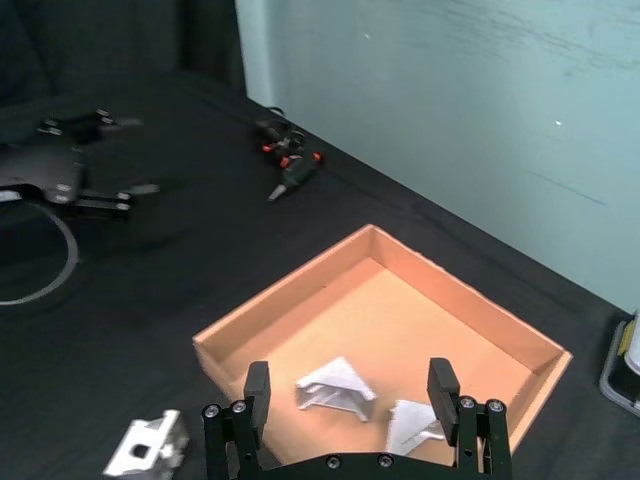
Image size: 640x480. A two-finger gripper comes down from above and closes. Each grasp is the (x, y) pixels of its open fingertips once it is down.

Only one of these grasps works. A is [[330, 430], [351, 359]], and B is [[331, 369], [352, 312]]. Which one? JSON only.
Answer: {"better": "A", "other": "finger_hits_object"}

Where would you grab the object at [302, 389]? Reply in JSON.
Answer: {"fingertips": [[283, 390], [385, 402]]}

